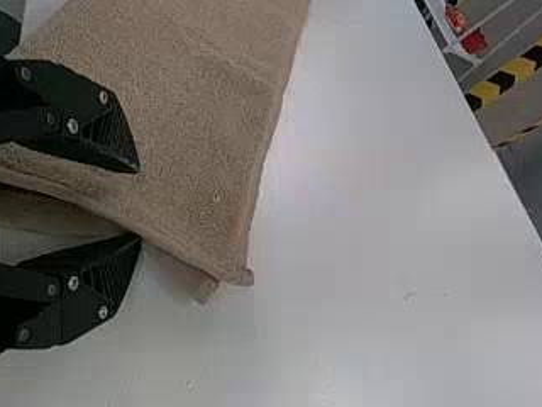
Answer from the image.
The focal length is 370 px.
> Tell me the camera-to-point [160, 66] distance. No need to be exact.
27 cm
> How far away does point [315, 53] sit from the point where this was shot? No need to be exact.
42 cm
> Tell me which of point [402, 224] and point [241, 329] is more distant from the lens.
point [402, 224]
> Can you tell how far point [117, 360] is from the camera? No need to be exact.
18 cm
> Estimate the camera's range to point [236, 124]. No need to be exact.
28 cm
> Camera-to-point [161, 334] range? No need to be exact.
19 cm
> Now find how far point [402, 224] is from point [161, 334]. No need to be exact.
25 cm
